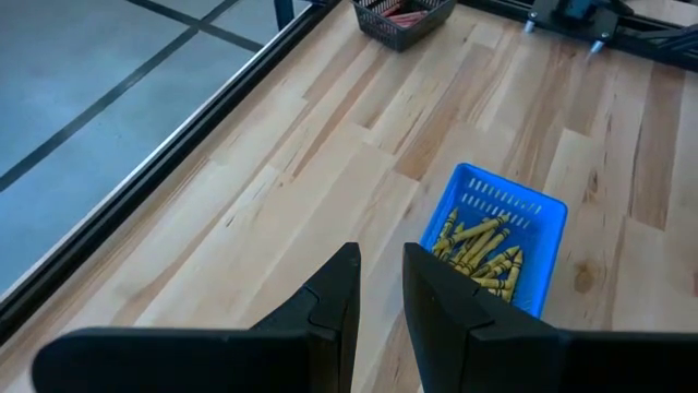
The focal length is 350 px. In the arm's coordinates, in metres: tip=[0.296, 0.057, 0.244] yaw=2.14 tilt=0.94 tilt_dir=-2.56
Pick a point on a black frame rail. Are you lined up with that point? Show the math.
Black frame rail: at (33, 293)
Spot straight below the gripper: (367, 375)
Offset right in the image ≈ -0.331 m
Offset up in the image ≈ 0.068 m
Image right, in the arm's axes = (cos(yaw), sin(yaw)) = (cos(2.14), sin(2.14)) = (-0.539, 0.842)
Image up, in the arm's axes = (-sin(yaw), cos(yaw)) = (-0.842, -0.539)
Move = offset right × image right + offset up × image up = -0.331 × (-0.539, 0.842) + 0.068 × (-0.842, -0.539) = (0.121, -0.315) m
New position = tip + move = (0.296, 0.057) + (0.121, -0.315) = (0.417, -0.258) m
Distance to move = √(0.121² + (-0.315)²) = 0.337 m
Lined up (within 0.02 m)? 0.337 ≥ 0.02, so no
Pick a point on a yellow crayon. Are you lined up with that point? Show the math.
Yellow crayon: at (493, 223)
Spot straight below the gripper: (367, 375)
Offset right in the image ≈ 0.140 m
Offset up in the image ≈ 0.147 m
Image right, in the arm's axes = (cos(yaw), sin(yaw)) = (cos(2.14), sin(2.14)) = (-0.539, 0.842)
Image up, in the arm's axes = (-sin(yaw), cos(yaw)) = (-0.842, -0.539)
Move = offset right × image right + offset up × image up = 0.140 × (-0.539, 0.842) + 0.147 × (-0.842, -0.539) = (-0.199, 0.039) m
New position = tip + move = (0.296, 0.057) + (-0.199, 0.039) = (0.097, 0.096) m
Distance to move = √((-0.199)² + 0.039²) = 0.203 m
Lined up (within 0.02 m)? 0.203 ≥ 0.02, so no
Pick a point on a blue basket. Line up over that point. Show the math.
Blue basket: at (485, 195)
Spot straight below the gripper: (367, 375)
Offset right in the image ≈ 0.131 m
Offset up in the image ≈ 0.170 m
Image right, in the arm's axes = (cos(yaw), sin(yaw)) = (cos(2.14), sin(2.14)) = (-0.539, 0.842)
Image up, in the arm's axes = (-sin(yaw), cos(yaw)) = (-0.842, -0.539)
Move = offset right × image right + offset up × image up = 0.131 × (-0.539, 0.842) + 0.170 × (-0.842, -0.539) = (-0.214, 0.019) m
New position = tip + move = (0.296, 0.057) + (-0.214, 0.019) = (0.082, 0.076) m
Distance to move = √((-0.214)² + 0.019²) = 0.215 m
Lined up before moving (within 0.02 m)? 0.215 ≥ 0.02, so no
